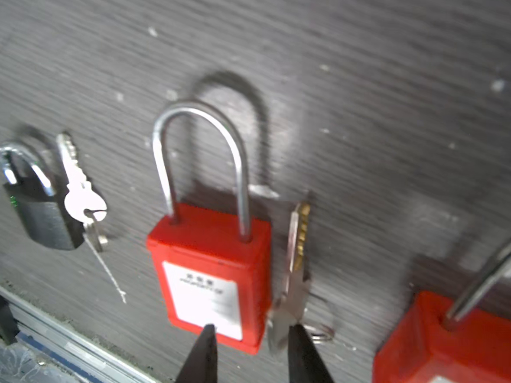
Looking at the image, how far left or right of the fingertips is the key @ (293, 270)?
14 millimeters right
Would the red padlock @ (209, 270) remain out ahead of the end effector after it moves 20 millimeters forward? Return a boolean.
false
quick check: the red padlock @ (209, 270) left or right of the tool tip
left
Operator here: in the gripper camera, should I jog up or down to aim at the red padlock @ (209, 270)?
up
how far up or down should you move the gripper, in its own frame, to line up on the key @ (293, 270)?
16 millimeters up
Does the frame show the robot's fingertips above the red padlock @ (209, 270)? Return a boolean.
false
